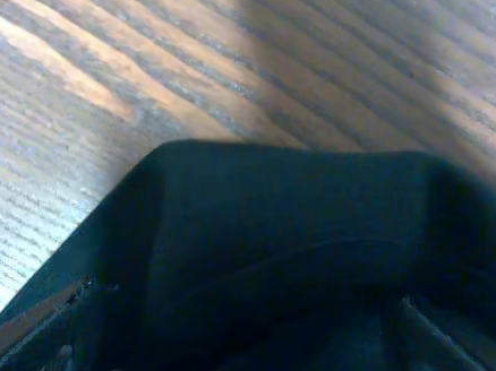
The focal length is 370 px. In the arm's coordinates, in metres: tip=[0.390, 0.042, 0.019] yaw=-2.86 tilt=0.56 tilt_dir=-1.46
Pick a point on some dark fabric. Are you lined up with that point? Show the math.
Dark fabric: pixel (255, 243)
Going straight down, the gripper lands at: (227, 284)
Error right in the picture ≈ 0.008 m
Error up in the picture ≈ 0.012 m
Picture right, in the arm's axes = (cos(yaw), sin(yaw)) = (cos(-2.86), sin(-2.86)) = (-0.961, -0.278)
Picture up, in the arm's axes = (-sin(yaw), cos(yaw)) = (0.278, -0.961)
Move = error right × picture right + error up × picture up = 0.008 × (-0.961, -0.278) + 0.012 × (0.278, -0.961) = (-0.004, -0.014) m
New position = tip + move = (0.390, 0.042) + (-0.004, -0.014) = (0.386, 0.028) m
Length of the move = √((-0.004)² + (-0.014)²) = 0.015 m
Lined up (within 0.02 m)? 0.015 < 0.02, so yes
